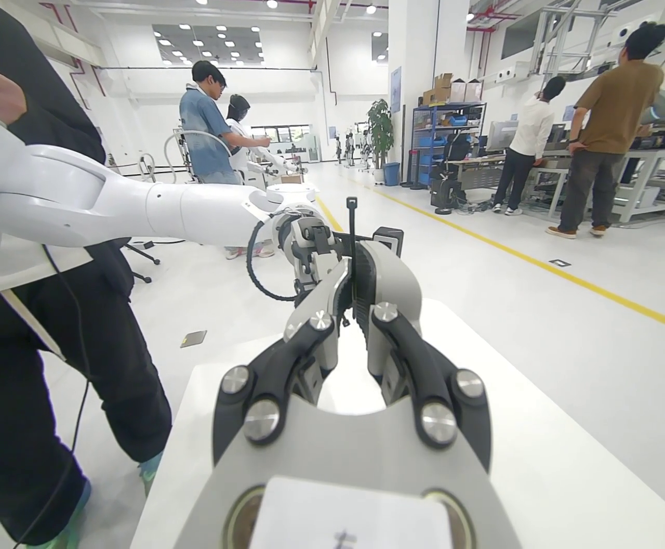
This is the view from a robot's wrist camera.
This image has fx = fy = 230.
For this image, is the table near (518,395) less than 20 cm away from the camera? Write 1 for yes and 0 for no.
0
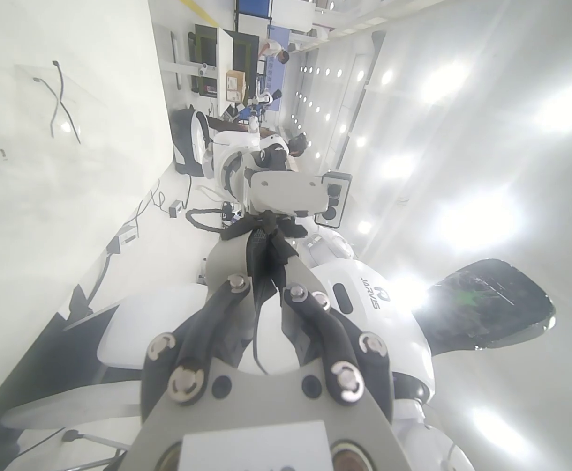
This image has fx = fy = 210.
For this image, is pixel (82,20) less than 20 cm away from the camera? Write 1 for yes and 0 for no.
0
